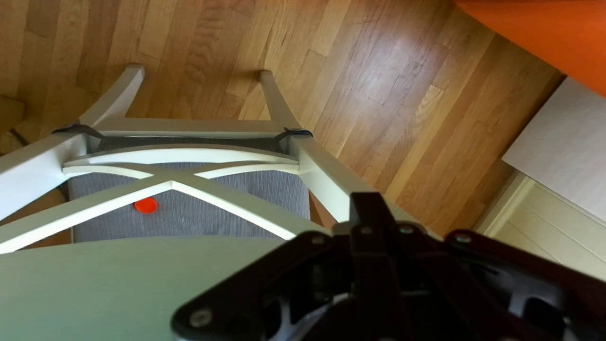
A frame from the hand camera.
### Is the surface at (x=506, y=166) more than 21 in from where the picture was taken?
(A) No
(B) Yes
B

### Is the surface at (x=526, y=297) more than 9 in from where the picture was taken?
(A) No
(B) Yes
A

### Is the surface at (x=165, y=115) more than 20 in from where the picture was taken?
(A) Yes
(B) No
A

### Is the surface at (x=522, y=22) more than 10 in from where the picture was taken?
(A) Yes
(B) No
A

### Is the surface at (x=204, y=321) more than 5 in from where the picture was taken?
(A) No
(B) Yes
A

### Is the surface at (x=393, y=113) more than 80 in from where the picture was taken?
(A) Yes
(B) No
B

